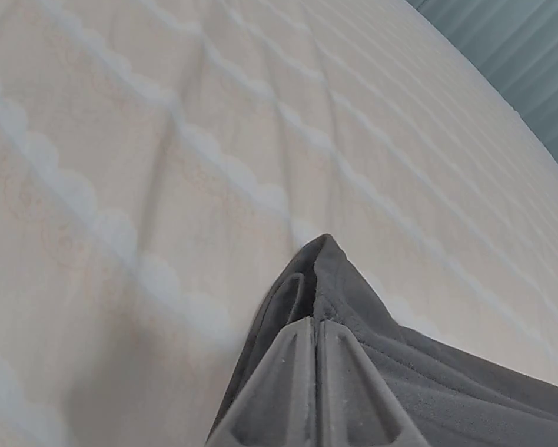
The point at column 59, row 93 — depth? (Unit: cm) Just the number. 14.3
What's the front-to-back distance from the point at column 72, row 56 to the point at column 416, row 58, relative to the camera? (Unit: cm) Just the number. 35.4
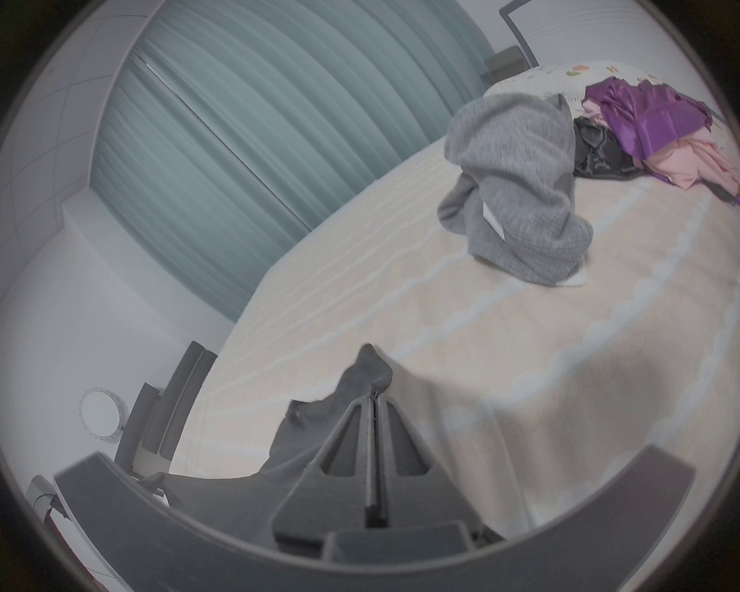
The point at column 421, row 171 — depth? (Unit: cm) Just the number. 52.5
